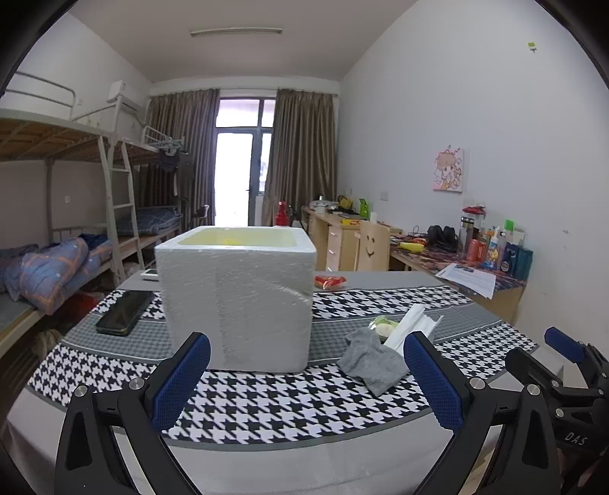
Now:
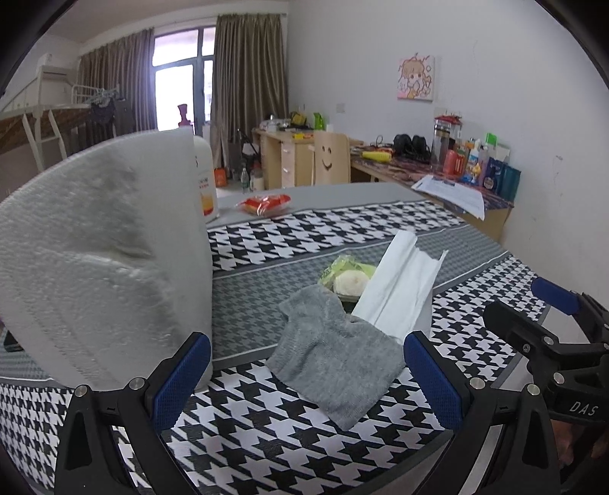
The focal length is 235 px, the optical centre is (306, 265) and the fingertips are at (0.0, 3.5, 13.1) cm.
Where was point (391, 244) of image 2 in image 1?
[409, 311]
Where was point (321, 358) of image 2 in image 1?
[367, 360]
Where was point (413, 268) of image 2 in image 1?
[421, 325]
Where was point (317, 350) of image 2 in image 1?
[365, 357]
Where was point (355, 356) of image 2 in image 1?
[384, 362]
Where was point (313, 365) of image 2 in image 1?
[362, 363]
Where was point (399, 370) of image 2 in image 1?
[406, 373]
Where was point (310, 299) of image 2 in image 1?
[362, 334]
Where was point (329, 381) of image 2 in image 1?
[370, 370]
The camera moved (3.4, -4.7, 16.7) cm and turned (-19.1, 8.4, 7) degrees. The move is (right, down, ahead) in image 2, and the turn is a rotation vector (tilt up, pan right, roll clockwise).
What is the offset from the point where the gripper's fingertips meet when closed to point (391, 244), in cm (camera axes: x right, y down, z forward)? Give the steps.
In image 1: (409, 311)
Lens distortion: too large to triangulate
Estimated depth ≈ 22.2 cm
Right of the camera ≈ 8.5 cm
Down from the camera ≈ -2.1 cm
From the fingertips = (right, down, depth) - fingertips = (8.5, -2.1, 22.2) - (0.0, 3.5, 13.1) = (8.5, -5.6, 9.1) cm
Between the fingers? no
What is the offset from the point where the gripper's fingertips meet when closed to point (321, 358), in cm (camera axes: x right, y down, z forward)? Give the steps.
In image 1: (367, 360)
Lens distortion: too large to triangulate
Estimated depth ≈ 15.0 cm
Right of the camera ≈ 1.0 cm
Down from the camera ≈ 6.3 cm
From the fingertips = (right, down, depth) - fingertips = (1.0, 6.3, 15.0) - (0.0, 3.5, 13.1) = (1.0, 2.8, 1.9) cm
Between the fingers? no
